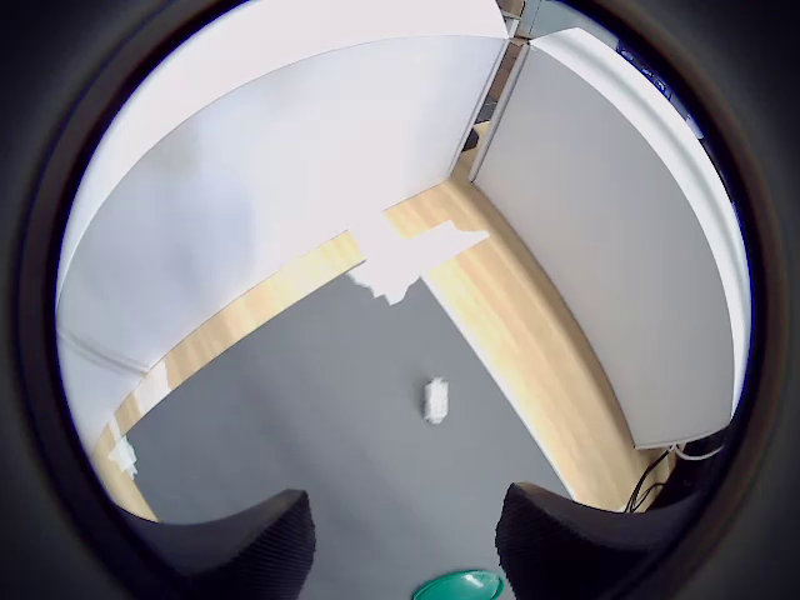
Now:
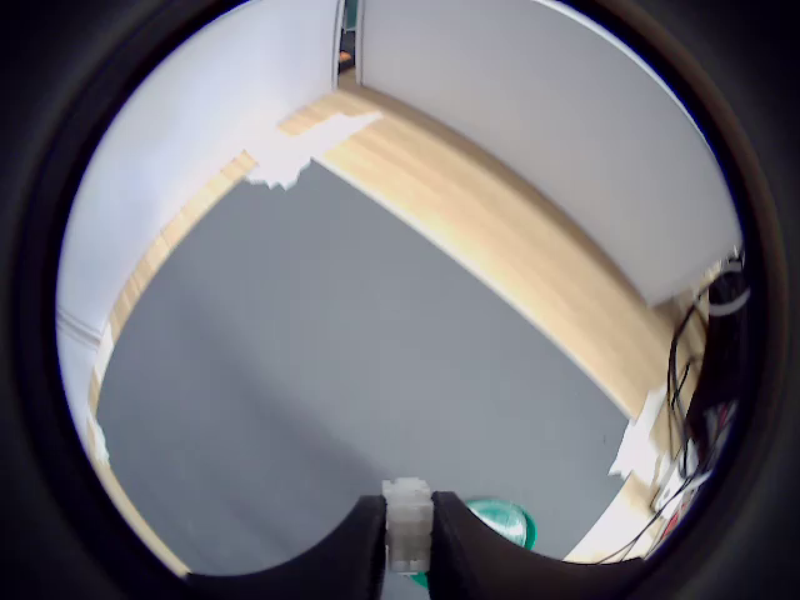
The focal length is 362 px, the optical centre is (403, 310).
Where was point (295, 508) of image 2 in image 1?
[346, 554]
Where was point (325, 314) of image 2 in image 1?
[409, 434]
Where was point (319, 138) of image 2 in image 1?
[427, 248]
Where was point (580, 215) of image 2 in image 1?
[614, 379]
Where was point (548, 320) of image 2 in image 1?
[561, 459]
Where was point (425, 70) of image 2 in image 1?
[544, 212]
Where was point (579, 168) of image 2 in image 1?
[630, 351]
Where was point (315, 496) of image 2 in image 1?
[366, 549]
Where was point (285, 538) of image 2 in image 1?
[328, 570]
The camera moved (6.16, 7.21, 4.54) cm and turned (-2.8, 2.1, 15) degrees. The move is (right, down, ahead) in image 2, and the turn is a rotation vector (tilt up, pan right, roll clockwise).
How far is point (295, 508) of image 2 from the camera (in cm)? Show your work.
Same point in image 1: (346, 554)
Lens distortion: too large to triangulate
Depth by eye ≈ 16.4 cm
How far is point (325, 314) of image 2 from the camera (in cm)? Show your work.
Same point in image 1: (409, 434)
Lens distortion: too large to triangulate
Depth by eye ≈ 20.1 cm
